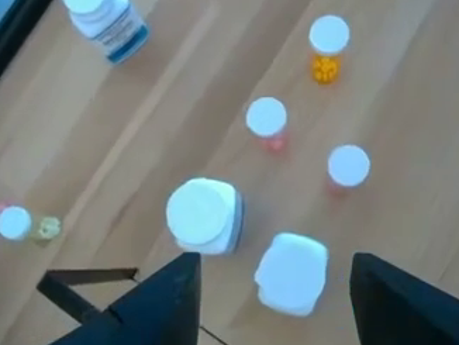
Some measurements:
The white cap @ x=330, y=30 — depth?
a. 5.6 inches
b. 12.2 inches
b.
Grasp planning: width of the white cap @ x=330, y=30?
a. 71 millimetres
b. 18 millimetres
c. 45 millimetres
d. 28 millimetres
d.
